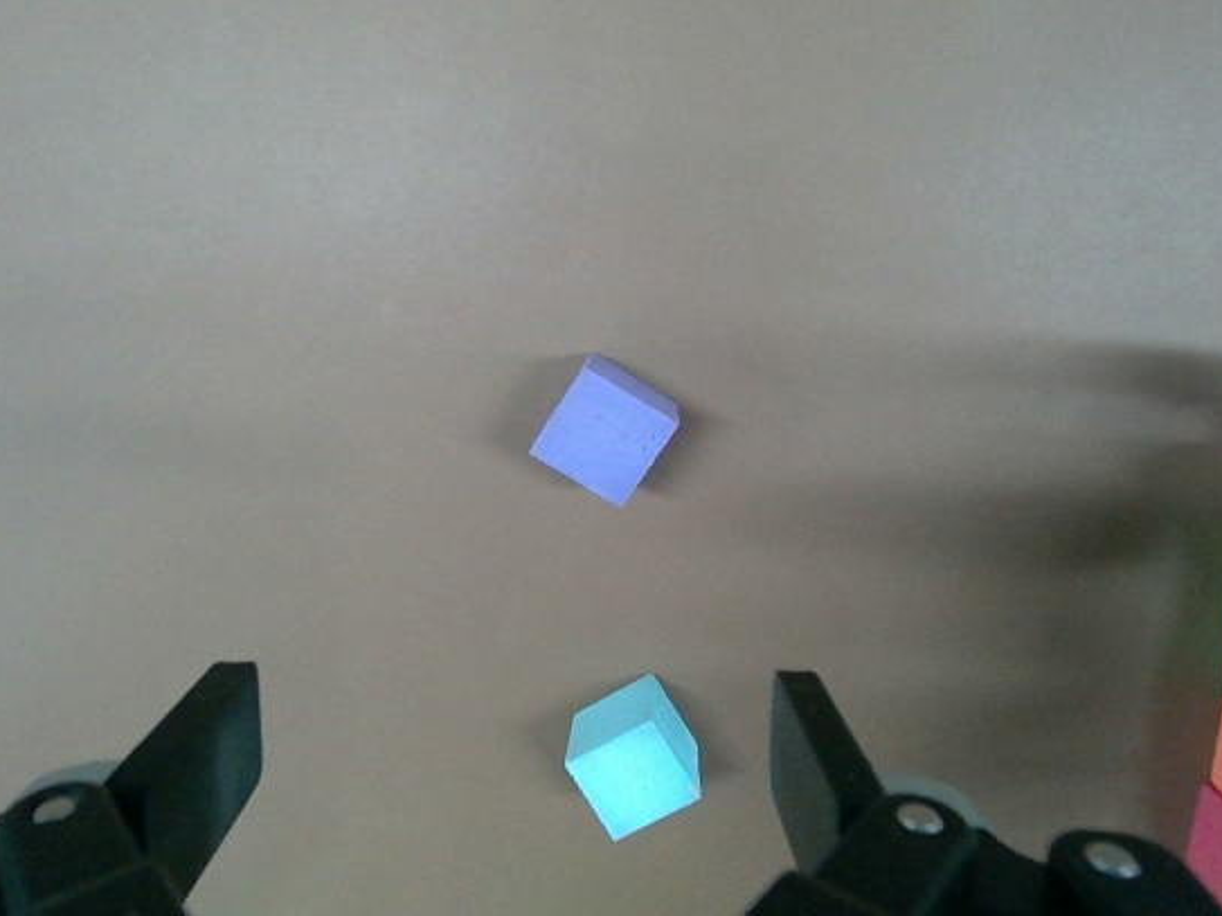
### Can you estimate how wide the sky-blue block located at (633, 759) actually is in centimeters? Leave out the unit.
7.7

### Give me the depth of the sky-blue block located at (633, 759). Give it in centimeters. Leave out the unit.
52.0

